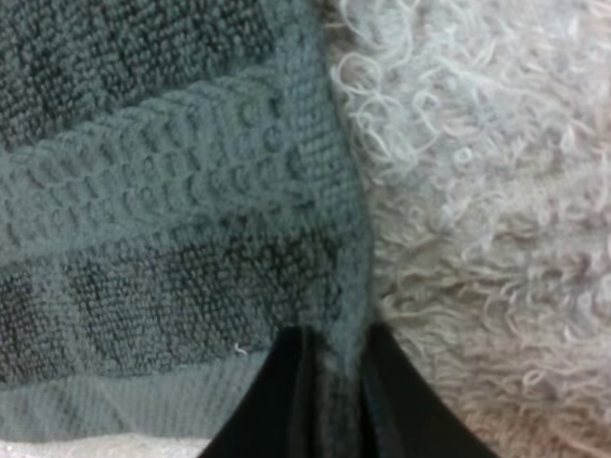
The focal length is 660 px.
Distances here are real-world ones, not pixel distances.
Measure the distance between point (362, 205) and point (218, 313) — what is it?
0.131 ft

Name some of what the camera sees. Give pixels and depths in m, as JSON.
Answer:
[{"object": "towel", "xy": [142, 210], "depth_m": 0.130}]

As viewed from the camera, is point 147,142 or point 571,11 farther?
point 147,142

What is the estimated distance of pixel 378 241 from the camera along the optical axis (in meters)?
0.112

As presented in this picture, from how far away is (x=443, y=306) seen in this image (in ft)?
0.364

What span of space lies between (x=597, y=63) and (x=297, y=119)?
0.152 ft

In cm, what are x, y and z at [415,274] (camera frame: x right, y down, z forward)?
(1.9, 0.8, 11.1)

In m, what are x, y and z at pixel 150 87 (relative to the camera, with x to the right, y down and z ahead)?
(-0.028, -0.026, 0.121)

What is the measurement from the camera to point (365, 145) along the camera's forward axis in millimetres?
107

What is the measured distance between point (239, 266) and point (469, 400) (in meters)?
0.048

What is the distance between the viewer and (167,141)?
122mm

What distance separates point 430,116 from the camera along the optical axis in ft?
0.330

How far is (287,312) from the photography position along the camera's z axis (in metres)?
0.122

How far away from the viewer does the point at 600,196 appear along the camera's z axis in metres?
0.093

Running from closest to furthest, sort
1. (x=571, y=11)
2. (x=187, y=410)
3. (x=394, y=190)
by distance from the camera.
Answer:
(x=571, y=11), (x=394, y=190), (x=187, y=410)

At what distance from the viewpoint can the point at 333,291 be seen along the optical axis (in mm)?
115

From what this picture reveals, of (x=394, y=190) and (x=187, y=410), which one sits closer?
(x=394, y=190)

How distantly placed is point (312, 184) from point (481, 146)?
29mm
